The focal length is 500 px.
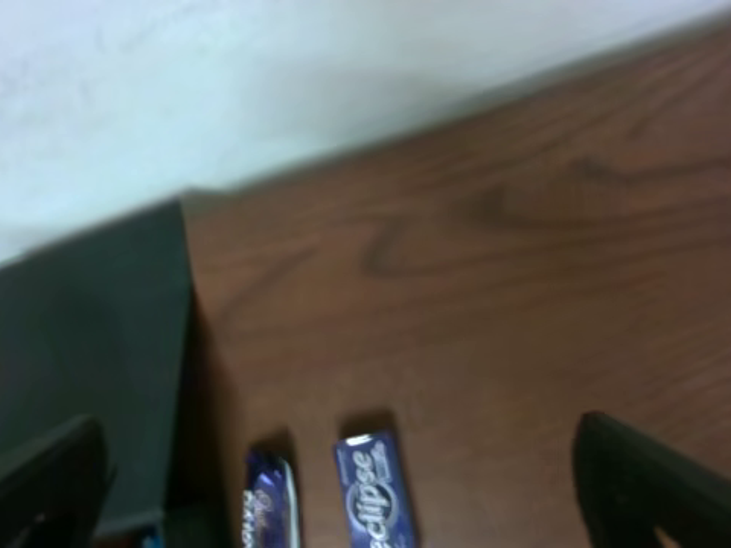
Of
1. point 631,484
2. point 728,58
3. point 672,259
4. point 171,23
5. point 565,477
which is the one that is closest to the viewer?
point 631,484

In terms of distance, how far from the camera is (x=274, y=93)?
0.36 m

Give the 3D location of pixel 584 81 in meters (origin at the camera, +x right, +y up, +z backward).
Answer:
(0.166, 0.147, -0.386)

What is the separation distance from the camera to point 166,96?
0.34 metres

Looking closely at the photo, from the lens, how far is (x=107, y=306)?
40.0 centimetres

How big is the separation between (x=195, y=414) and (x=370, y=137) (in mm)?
265

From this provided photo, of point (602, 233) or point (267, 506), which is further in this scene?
point (602, 233)

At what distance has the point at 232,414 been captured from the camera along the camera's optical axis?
36.0 cm

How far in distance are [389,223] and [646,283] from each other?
17.9 centimetres

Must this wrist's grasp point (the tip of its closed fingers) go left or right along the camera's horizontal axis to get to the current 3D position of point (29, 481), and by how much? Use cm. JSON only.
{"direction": "left", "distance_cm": 4.3}

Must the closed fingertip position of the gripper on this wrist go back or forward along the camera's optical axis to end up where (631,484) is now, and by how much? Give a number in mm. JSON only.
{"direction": "back", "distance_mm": 18}

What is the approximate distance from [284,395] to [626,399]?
0.742 feet

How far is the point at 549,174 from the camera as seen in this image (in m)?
0.37

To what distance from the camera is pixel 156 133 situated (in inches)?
14.26

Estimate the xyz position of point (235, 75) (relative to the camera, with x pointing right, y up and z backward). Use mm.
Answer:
(-90, 137, -335)

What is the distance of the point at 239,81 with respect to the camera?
1.118ft

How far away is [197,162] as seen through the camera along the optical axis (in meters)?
0.40

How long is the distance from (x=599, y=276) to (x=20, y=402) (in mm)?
431

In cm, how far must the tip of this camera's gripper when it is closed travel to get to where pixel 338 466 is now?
24.0

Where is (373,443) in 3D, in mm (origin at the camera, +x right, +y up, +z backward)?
(5, -108, -316)

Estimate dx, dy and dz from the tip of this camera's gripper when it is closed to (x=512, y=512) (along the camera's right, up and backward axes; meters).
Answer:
(0.097, -0.114, -0.218)

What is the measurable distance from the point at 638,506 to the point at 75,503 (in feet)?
0.30

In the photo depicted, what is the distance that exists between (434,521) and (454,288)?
0.505 feet

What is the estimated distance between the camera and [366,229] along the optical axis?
0.38 m

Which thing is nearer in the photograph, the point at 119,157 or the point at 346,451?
the point at 346,451

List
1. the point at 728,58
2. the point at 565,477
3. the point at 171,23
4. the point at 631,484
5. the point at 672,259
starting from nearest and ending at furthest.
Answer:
the point at 631,484 → the point at 171,23 → the point at 565,477 → the point at 672,259 → the point at 728,58

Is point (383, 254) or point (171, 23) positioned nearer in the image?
point (171, 23)
